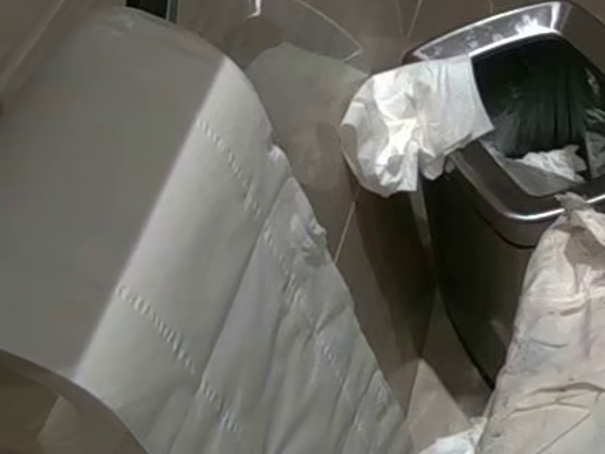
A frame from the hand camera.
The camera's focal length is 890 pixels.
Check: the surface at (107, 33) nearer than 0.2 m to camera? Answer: No.
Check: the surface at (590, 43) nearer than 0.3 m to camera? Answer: No.
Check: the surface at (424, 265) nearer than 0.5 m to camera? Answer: No.
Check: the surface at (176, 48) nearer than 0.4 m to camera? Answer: Yes.
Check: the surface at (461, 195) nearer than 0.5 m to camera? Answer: No.
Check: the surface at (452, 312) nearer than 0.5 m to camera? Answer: No.
